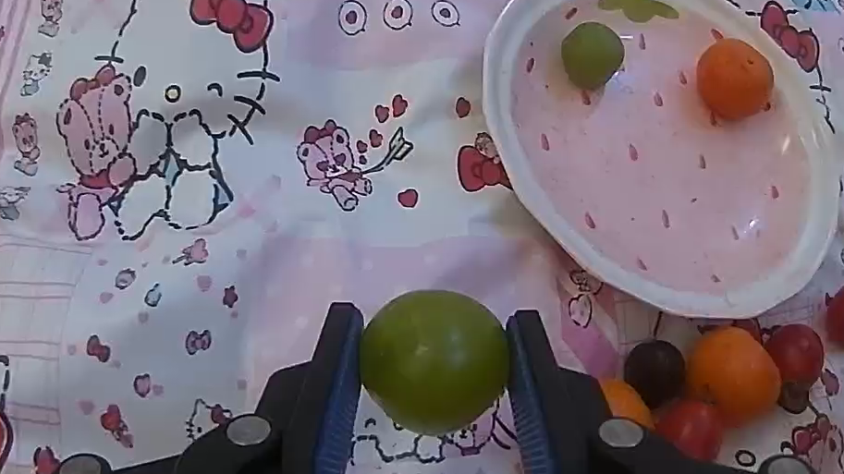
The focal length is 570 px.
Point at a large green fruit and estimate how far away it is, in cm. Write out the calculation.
Position in the image: (435, 356)
Edges: (387, 303), (482, 412)
Size in the image = sqrt((482 - 387)**2 + (412 - 303)**2) = 145 px
True size ~ 2.9 cm
Distance = focal length * true size / size in the image = 570 * 2.9 / 145 = 11.4 cm
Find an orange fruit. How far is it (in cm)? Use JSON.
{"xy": [733, 77], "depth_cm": 26.0}
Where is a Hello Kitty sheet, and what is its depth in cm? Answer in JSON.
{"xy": [189, 118], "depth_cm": 22.6}
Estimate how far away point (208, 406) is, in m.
0.17
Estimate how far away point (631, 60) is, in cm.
29.2
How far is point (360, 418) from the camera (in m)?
0.18
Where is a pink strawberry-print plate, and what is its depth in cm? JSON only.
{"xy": [687, 210], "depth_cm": 25.5}
